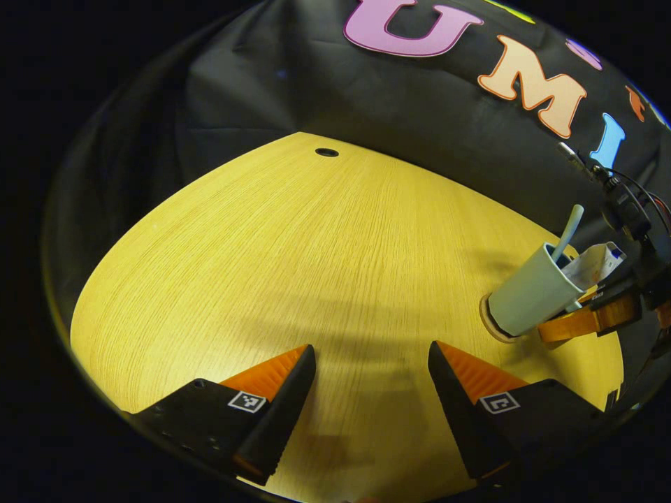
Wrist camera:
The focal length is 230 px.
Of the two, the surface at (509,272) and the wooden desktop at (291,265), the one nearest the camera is the wooden desktop at (291,265).
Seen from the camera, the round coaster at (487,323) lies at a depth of 202mm.
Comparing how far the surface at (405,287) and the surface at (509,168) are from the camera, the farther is the surface at (509,168).
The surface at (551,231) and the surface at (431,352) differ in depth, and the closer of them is the surface at (431,352).
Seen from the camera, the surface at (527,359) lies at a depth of 169mm.
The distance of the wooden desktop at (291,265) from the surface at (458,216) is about 337mm.
